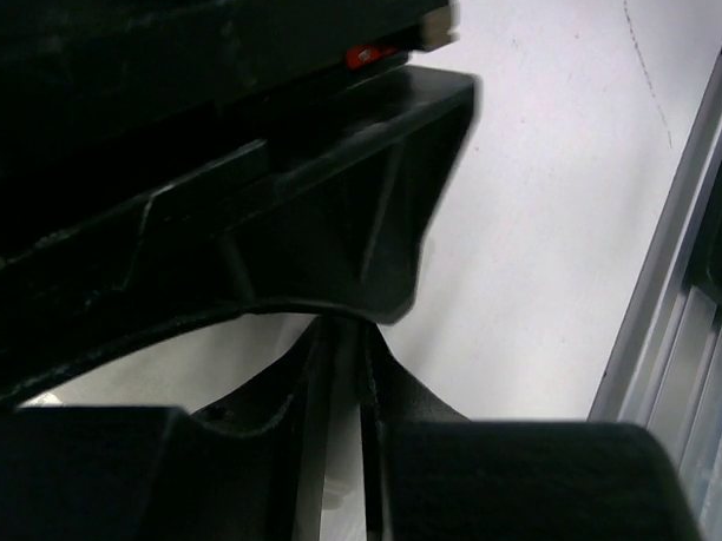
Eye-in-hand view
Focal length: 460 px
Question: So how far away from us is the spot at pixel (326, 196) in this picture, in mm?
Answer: about 98 mm

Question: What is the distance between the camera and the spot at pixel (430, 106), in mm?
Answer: about 86 mm

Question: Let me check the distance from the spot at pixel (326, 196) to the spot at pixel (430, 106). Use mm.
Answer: about 28 mm

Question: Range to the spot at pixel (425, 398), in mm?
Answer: about 84 mm

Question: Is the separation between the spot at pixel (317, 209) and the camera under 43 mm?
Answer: no

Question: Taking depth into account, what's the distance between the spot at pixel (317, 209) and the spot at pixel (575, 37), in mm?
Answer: about 218 mm

